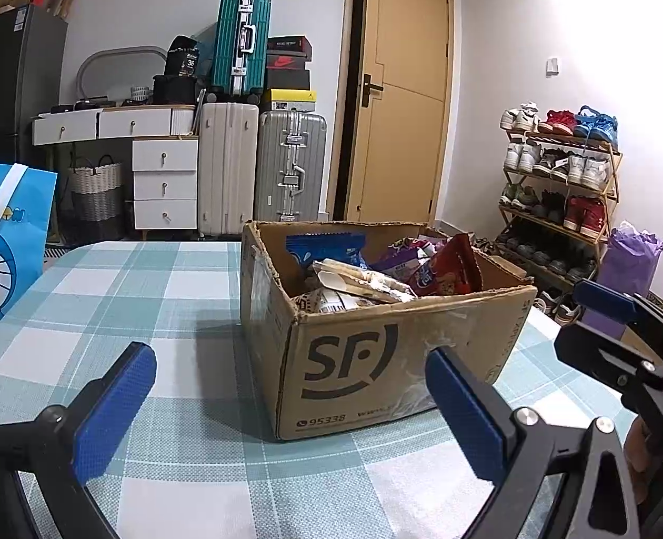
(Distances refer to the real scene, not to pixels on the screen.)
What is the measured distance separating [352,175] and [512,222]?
4.144 feet

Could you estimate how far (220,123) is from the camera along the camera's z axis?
1.707 metres

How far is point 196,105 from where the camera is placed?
66.77 inches

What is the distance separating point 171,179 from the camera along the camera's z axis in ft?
5.773

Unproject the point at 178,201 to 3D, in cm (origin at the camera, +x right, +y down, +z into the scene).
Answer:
(-95.3, -42.1, 184.0)

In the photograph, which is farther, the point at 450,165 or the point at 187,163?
the point at 450,165

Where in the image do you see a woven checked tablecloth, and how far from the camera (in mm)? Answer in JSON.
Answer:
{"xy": [195, 501], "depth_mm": 166}

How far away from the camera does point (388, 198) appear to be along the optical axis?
269.2 cm

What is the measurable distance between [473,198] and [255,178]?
1.838 meters

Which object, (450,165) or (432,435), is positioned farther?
(450,165)

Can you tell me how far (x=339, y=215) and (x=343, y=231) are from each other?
235.9cm

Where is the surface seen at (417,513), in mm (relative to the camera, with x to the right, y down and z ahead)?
(69, 178, 183)

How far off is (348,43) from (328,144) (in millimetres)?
897

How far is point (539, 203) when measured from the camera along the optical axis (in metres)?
1.682

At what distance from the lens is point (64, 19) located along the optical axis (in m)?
1.232

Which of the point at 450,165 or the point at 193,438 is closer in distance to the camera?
the point at 193,438

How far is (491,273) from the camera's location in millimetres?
331

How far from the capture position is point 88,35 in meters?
1.417

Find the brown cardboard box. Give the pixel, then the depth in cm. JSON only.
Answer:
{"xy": [384, 343], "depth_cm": 21.1}
